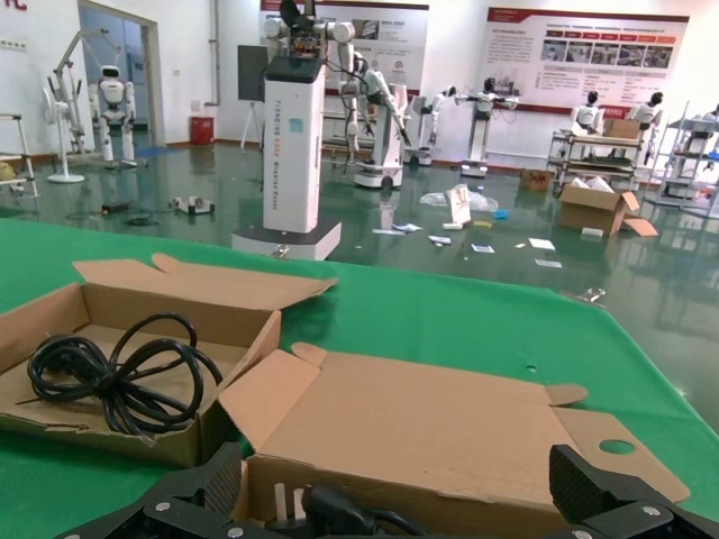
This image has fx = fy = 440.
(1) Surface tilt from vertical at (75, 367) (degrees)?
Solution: 5°.
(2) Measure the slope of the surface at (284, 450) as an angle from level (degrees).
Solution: 14°.
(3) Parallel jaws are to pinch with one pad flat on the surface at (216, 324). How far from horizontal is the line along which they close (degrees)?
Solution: 5°.
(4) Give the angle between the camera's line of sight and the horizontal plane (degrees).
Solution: 21°.
